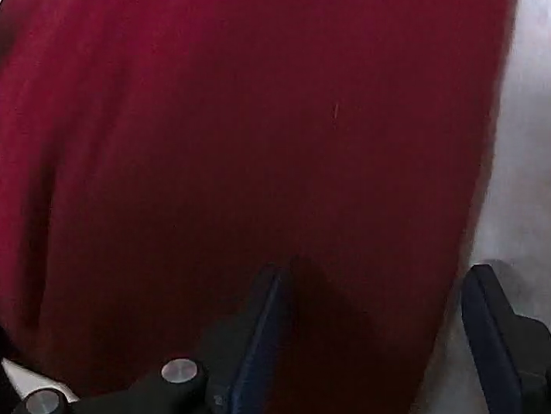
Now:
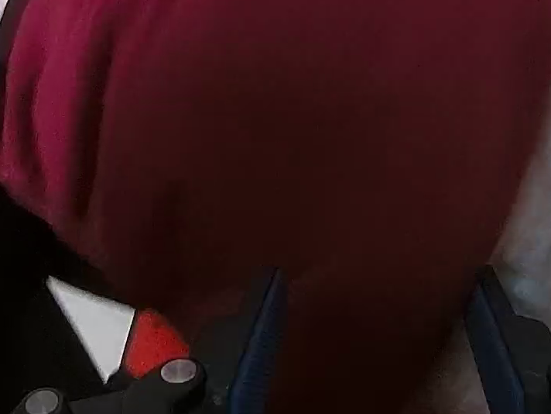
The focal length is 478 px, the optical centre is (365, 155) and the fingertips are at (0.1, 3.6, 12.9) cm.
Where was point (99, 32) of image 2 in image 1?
[42, 152]
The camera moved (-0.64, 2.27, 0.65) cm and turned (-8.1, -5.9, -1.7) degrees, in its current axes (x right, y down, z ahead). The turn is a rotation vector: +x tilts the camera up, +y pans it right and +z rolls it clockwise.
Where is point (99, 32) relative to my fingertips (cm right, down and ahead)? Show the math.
In image 1: (42, 152)
Lens distortion: too large to triangulate
Depth ~ 19.0 cm
Right of the camera ~ -12.3 cm
Down from the camera ~ -5.7 cm
Offset = (right, down, depth) - fingertips = (-12.3, -5.7, 19.0) - (0.1, 3.6, 12.9) = (-12.4, -9.3, 6.1) cm
Between the fingers? no
